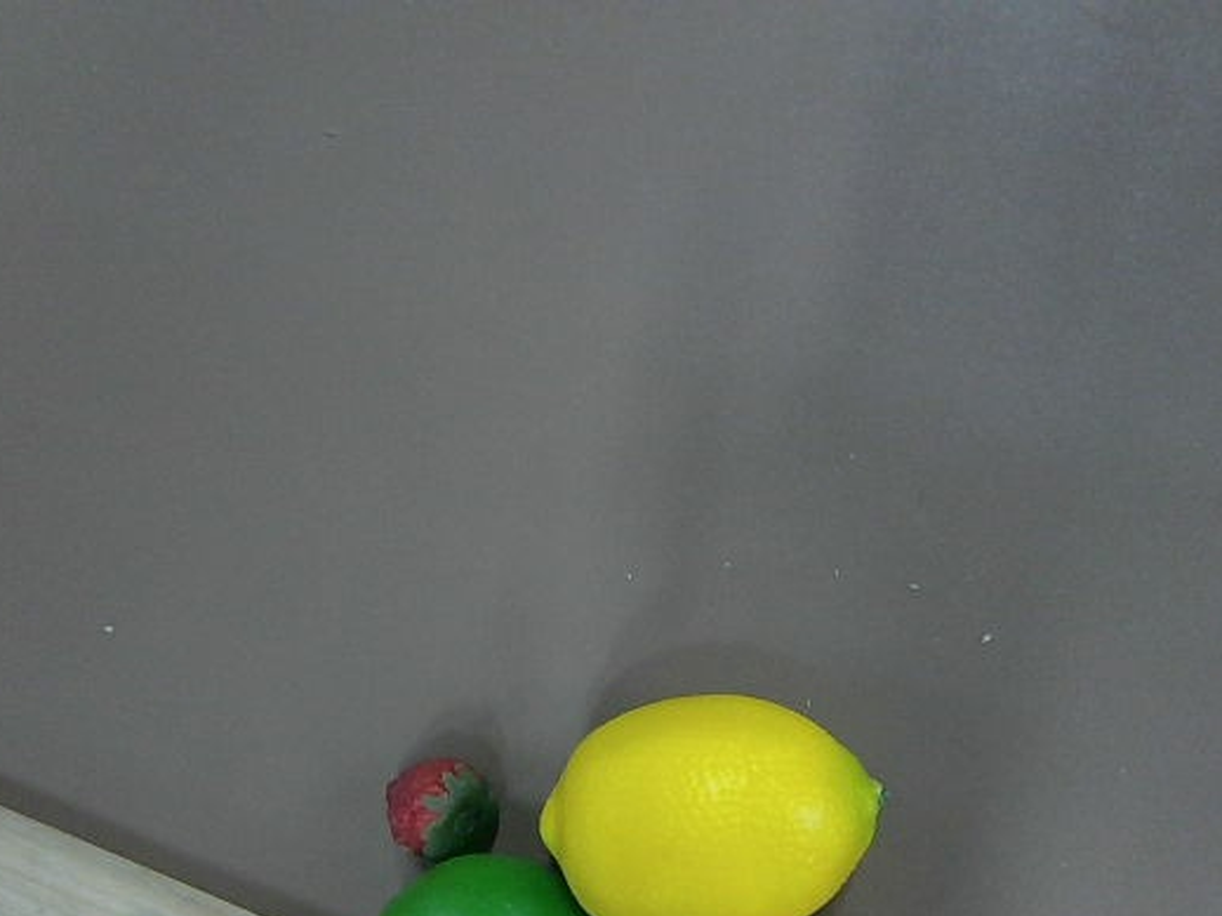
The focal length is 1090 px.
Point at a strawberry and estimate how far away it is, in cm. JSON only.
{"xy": [441, 801], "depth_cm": 32.5}
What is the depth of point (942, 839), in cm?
31.5
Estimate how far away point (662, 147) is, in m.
0.342
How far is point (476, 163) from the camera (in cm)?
35.8
